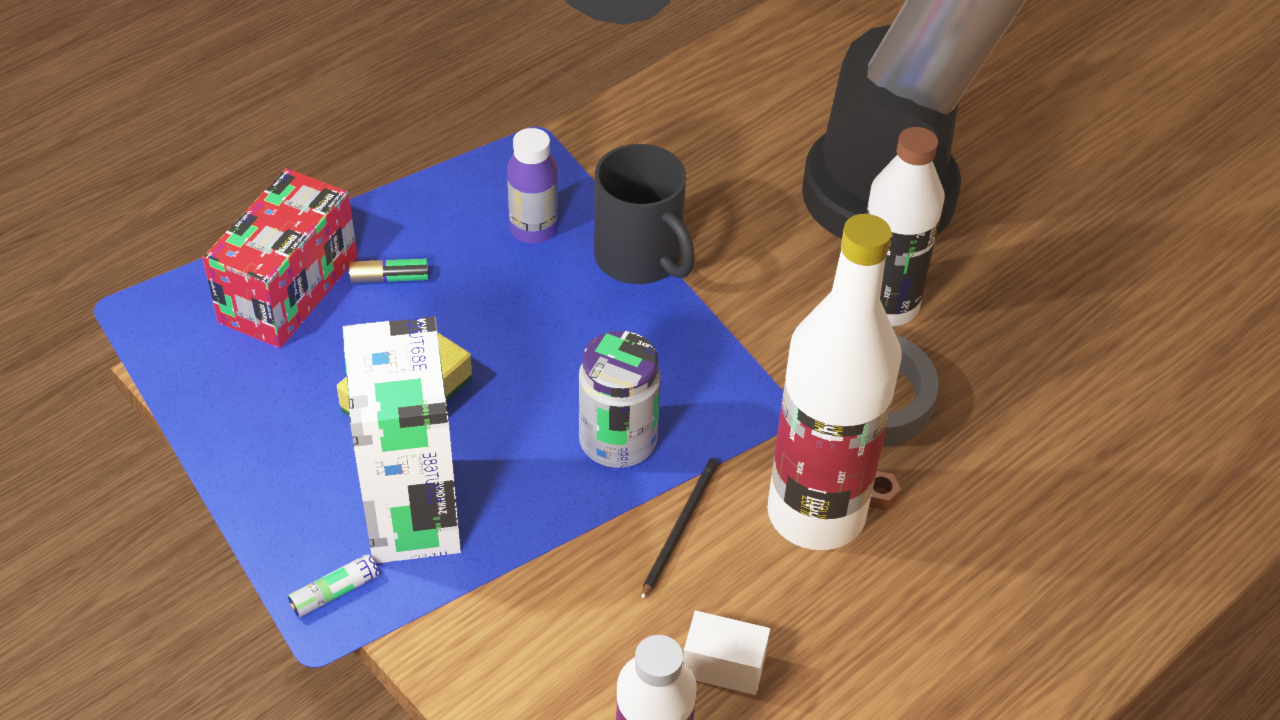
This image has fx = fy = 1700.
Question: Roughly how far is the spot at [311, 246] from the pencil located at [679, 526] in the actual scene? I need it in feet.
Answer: about 1.2 ft

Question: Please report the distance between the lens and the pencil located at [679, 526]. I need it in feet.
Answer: about 4.2 ft

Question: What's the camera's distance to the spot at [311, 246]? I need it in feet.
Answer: about 4.5 ft

